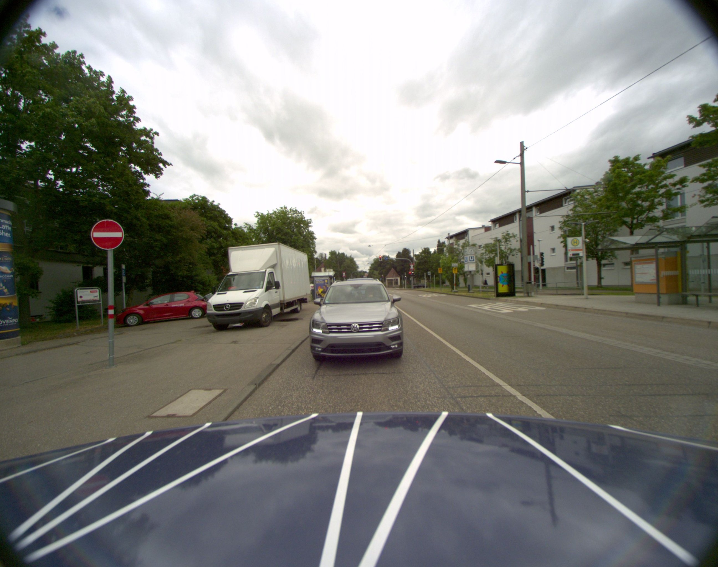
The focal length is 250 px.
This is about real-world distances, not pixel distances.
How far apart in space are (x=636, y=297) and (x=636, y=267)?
49.1 inches

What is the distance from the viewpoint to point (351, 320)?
4822mm

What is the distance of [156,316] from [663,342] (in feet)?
59.9

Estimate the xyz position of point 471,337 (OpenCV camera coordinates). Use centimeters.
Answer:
(317, 147, 721)

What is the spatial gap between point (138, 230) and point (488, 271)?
45.3 meters

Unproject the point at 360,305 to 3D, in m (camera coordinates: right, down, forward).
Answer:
(0.01, 0.52, 6.71)

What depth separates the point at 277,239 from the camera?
46.8 meters

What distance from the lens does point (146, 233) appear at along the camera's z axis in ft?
46.1

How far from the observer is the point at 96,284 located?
1569 centimetres

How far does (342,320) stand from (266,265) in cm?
679

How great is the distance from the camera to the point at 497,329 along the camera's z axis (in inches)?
331

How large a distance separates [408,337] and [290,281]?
6.84 metres

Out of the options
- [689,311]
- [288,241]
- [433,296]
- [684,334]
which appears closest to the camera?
[684,334]

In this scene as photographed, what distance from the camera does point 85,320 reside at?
14.0 meters

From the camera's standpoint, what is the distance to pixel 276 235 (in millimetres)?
46409

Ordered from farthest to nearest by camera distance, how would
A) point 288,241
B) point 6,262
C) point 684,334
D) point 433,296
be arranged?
point 288,241 > point 433,296 > point 6,262 > point 684,334

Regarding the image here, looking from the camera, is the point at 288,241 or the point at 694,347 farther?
the point at 288,241

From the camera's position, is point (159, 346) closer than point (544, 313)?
Yes

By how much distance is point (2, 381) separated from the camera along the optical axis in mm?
5014

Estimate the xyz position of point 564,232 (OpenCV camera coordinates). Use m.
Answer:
(23.48, -6.11, 28.96)

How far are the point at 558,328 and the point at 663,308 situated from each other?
17.0 ft

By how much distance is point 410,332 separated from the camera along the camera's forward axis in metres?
8.30

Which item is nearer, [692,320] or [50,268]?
[692,320]
